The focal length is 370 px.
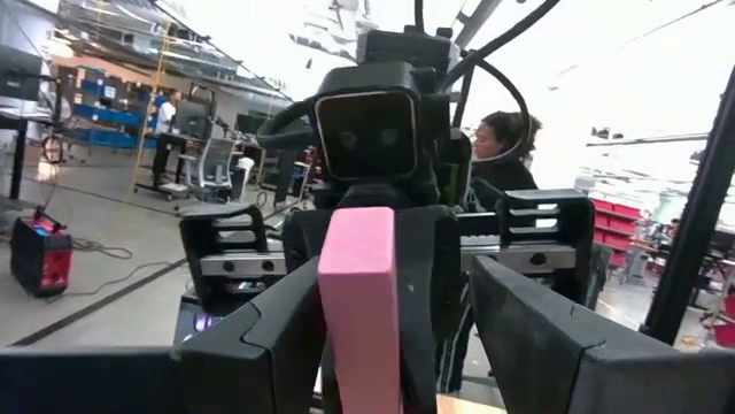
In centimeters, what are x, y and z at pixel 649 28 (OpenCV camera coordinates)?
(275.2, -179.0, 362.3)

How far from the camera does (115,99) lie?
15.946ft

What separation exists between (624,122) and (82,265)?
580.0cm

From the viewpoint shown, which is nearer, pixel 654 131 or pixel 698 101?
pixel 698 101

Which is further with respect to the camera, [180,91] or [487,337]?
[180,91]

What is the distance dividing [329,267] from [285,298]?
0.011 m

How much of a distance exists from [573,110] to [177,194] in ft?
17.814

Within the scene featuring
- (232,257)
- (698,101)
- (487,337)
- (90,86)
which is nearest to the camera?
(487,337)

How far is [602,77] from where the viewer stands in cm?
431.4

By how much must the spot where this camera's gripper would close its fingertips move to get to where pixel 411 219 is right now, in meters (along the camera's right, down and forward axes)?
(0.006, -0.016, 0.035)

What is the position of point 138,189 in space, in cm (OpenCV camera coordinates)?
(-331.6, -30.2, 529.4)

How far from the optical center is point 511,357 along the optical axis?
81 millimetres

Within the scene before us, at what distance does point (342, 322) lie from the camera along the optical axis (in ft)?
0.264

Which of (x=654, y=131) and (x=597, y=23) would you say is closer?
(x=597, y=23)

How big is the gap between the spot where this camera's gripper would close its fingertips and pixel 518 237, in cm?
8.0

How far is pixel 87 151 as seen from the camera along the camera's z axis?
4.932m

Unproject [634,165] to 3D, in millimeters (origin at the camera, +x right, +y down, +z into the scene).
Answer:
(3230, -552, 4498)

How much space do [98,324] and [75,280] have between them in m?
0.668

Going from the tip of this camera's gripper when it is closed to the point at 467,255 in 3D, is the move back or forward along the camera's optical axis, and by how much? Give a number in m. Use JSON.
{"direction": "forward", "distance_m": 0.054}

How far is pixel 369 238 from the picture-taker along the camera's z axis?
0.280 ft

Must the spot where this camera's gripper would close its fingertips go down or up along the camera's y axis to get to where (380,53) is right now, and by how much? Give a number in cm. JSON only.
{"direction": "up", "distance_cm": 11.0}

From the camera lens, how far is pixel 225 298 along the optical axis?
0.187m

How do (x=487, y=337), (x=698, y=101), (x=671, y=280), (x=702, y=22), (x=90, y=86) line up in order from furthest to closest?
(x=90, y=86), (x=698, y=101), (x=702, y=22), (x=671, y=280), (x=487, y=337)

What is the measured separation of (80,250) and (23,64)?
1770 millimetres

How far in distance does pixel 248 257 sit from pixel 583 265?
0.489ft

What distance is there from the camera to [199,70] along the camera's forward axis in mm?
5112

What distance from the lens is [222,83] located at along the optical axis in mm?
5196
